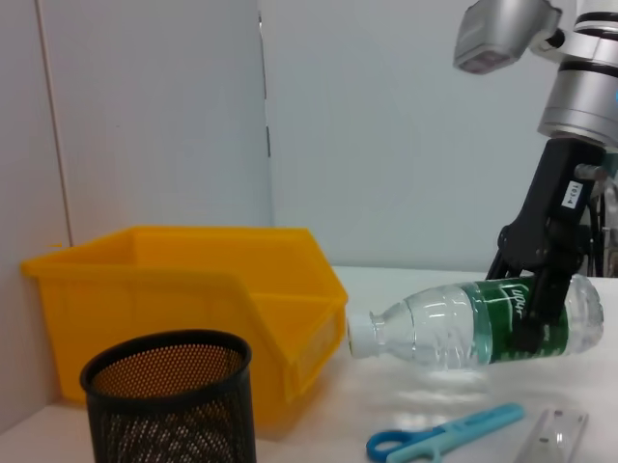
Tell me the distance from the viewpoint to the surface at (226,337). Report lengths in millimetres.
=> The surface at (226,337) sits about 317 millimetres away.
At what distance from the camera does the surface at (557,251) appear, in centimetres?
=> I'd say 37.1 centimetres.
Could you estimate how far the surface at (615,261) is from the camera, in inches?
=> That's 84.3 inches.
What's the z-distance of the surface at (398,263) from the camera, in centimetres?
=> Its depth is about 82.1 centimetres.
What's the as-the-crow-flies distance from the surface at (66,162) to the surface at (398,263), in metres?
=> That's roughly 0.479 metres.
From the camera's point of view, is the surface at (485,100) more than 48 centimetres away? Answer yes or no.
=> yes
